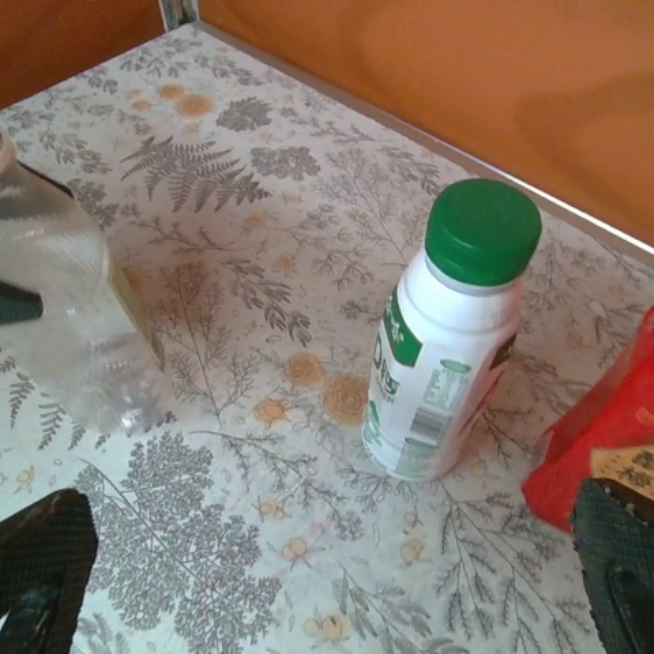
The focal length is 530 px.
Would nudging the white bottle located at <438, 363> leftward in the camera's view give it more room from the red bottle located at <643, 416>?
1: no 2: yes
-> 2
If you scatter-plot the objects' pixel coordinates on matplotlib's default y-up axes without inverting them, which of the green cap located at <484, 229> or the red bottle located at <643, 416> is plotted lower?
1: the red bottle 2: the green cap
-> 2
Looking at this photo, which side of the white bottle located at <438, 363> holds the red bottle located at <643, 416>, left or right?
1: left 2: right
-> 2
If the green cap located at <484, 229> were slid sideways to the farther side edge of the photo, which edge would it reach, left or right?
1: right 2: left
-> 2
